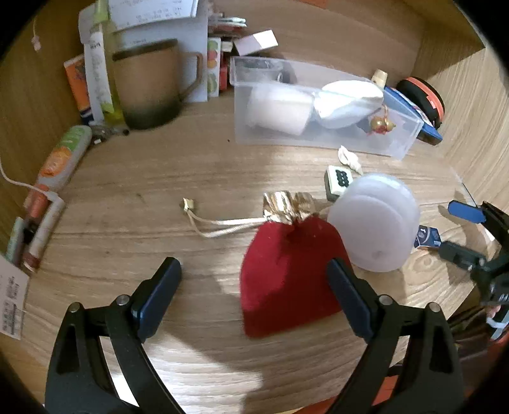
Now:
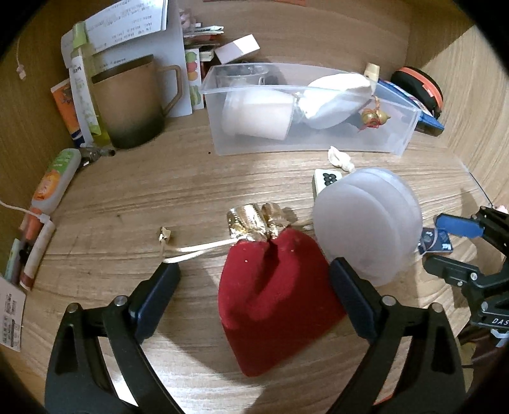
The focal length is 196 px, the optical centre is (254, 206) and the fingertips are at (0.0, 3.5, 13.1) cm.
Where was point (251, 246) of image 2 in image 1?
[278, 226]
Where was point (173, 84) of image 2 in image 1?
[193, 71]
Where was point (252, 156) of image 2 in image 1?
[270, 148]
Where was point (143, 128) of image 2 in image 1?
[160, 111]
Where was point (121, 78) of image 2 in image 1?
[144, 59]
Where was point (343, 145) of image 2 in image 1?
[350, 146]
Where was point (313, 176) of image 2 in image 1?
[326, 172]
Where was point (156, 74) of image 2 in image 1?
[178, 59]
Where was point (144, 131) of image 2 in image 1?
[161, 114]
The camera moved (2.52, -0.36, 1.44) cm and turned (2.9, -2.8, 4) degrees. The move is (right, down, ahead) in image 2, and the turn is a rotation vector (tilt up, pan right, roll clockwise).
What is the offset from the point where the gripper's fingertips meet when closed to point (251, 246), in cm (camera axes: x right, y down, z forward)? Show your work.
In image 1: (278, 226)
Lens distortion: small
Corrected for the turn = (278, 226) rotated by (-2.9, 2.8, -4) degrees = (290, 234)
Disparity in x = 290 - 251 = 39 px
Pixels from centre = 290 - 254 = 36 px
Depth = (focal length × move right - pixels from centre × move ahead) / disparity = (196 × 2.52 - 36 × 1.44) / 39 = (493.92 - 51.84) / 39 = 442.08 / 39 = 11.3 cm
Right of the camera = (x - centre x) × depth / focal length = (251 - 254) × 11.3 / 196 = -0.2 cm
Down from the camera = (y - centre y) × depth / focal length = (246 - 206) × 11.3 / 196 = 2.3 cm
Offset = (right, down, depth) - fingertips = (-0.2, 2.3, 11.3) - (0.0, 3.5, 13.1) = (-0.2, -1.2, -1.8) cm
Between the fingers? maybe
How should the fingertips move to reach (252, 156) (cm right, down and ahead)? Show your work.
In image 1: (270, 148)
Lens distortion: small
Corrected for the turn = (270, 148) rotated by (-2.9, 2.8, -4) degrees = (276, 157)
Disparity in x = 276 - 252 = 24 px
Pixels from centre = 276 - 254 = 22 px
Depth = (focal length × move right - pixels from centre × move ahead) / disparity = (196 × 2.52 - 22 × 1.44) / 24 = (493.92 - 31.68) / 24 = 462.24 / 24 = 19.3 cm
Right of the camera = (x - centre x) × depth / focal length = (252 - 254) × 19.3 / 196 = -0.2 cm
Down from the camera = (y - centre y) × depth / focal length = (156 - 206) × 19.3 / 196 = -4.9 cm
Offset = (right, down, depth) - fingertips = (-0.2, -4.9, 19.3) - (0.0, 3.5, 13.1) = (-0.2, -8.4, 6.2) cm
Between the fingers? no
